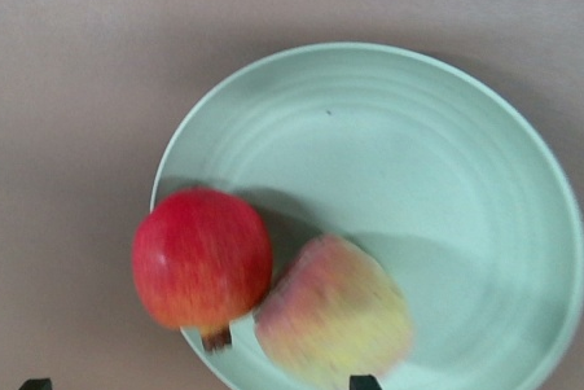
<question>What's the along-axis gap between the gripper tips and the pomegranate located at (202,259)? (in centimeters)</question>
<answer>Looks like 8.0 cm.</answer>
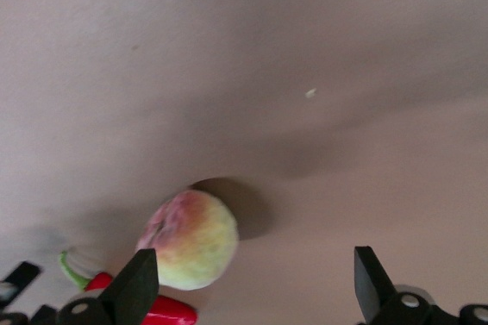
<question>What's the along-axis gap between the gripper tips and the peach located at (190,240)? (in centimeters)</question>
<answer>Looks like 8.0 cm.</answer>
